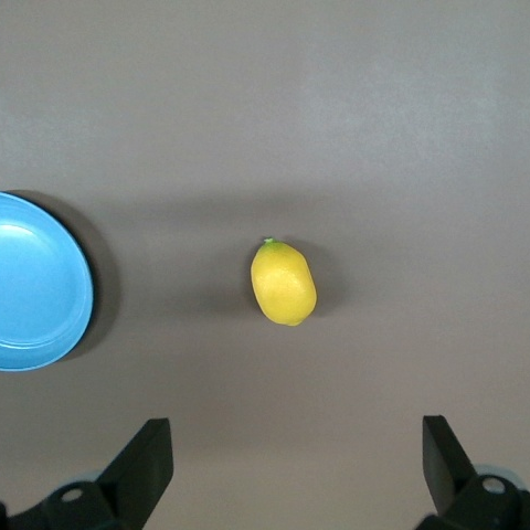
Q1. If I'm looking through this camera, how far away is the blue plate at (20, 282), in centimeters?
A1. 46.2cm

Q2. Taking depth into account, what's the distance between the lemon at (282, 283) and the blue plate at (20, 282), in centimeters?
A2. 29.5cm

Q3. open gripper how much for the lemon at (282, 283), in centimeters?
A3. 6.0cm

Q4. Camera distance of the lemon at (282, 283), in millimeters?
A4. 415mm

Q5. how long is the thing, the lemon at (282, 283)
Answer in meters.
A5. 0.094m

